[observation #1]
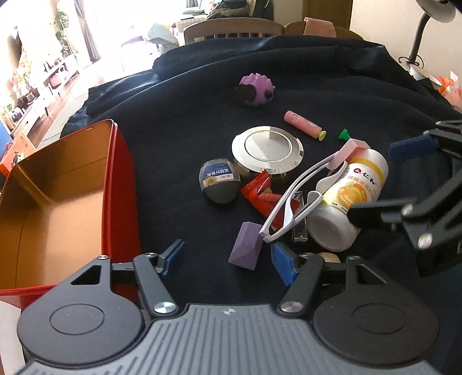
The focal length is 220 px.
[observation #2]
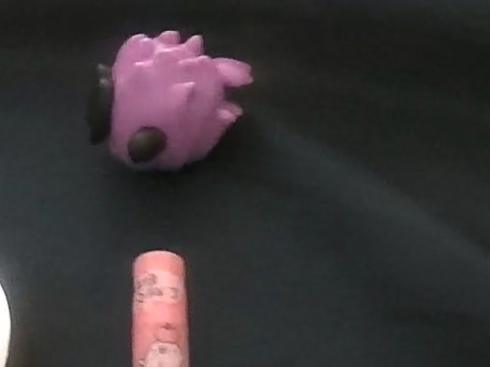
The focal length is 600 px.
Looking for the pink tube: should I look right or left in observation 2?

left

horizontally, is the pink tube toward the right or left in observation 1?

right

